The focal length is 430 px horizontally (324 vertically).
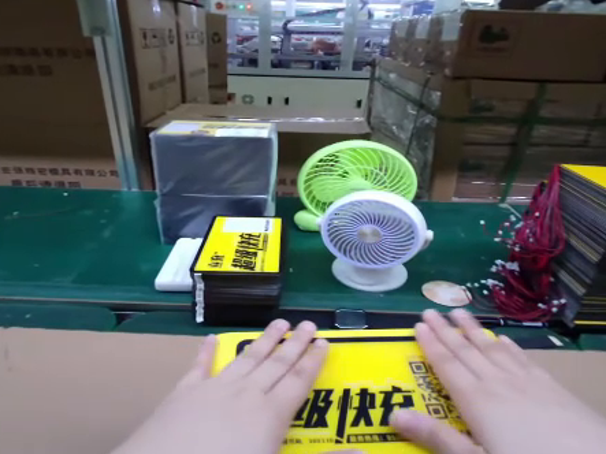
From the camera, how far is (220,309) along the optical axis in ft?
1.983

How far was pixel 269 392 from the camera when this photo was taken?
29.7cm

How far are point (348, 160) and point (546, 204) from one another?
32.6 centimetres

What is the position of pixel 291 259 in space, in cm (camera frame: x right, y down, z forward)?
(-2.0, 6.8, 78.8)

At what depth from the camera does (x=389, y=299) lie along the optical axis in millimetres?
680

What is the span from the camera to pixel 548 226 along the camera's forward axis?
0.620 m

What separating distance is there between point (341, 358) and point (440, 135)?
85.0cm

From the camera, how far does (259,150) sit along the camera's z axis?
671mm

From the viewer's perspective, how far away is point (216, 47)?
5.432 feet

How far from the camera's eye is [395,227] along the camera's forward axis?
2.002 ft

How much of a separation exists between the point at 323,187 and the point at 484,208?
0.448 m

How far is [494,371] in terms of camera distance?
318mm

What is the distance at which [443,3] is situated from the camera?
3.106m

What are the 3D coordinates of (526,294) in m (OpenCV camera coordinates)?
(0.335, 0.126, 0.686)

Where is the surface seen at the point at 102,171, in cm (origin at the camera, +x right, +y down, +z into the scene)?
(-52.1, -19.4, 110.0)
